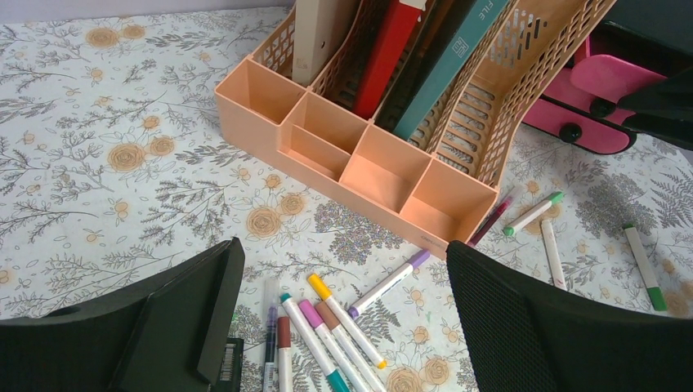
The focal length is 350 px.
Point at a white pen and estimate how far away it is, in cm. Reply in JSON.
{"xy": [321, 289], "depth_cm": 38.3}
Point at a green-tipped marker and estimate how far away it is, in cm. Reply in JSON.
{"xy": [628, 228], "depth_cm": 50.9}
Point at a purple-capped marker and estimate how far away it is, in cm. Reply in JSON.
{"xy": [410, 265], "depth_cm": 41.4}
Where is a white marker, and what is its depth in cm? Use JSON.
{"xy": [547, 229], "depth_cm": 47.8}
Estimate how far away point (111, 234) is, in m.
0.374
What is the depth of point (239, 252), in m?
0.145
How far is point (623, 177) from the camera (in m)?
0.561
